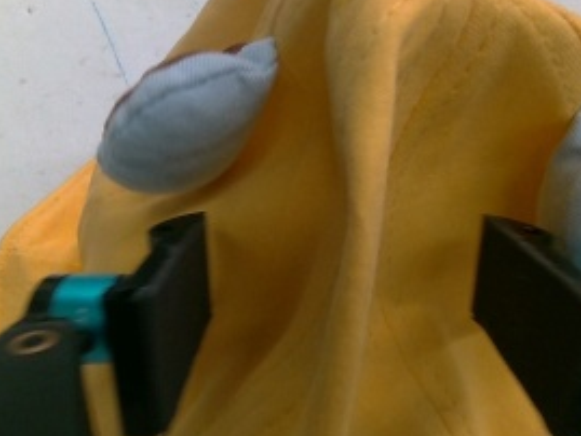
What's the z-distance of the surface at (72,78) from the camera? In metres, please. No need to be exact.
0.23 m
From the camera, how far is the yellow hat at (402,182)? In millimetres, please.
93 mm
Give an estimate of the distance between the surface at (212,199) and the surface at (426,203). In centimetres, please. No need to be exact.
4 cm
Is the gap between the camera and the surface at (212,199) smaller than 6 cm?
no
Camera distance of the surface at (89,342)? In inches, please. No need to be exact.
3 in
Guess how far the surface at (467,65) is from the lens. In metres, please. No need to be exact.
0.09 m
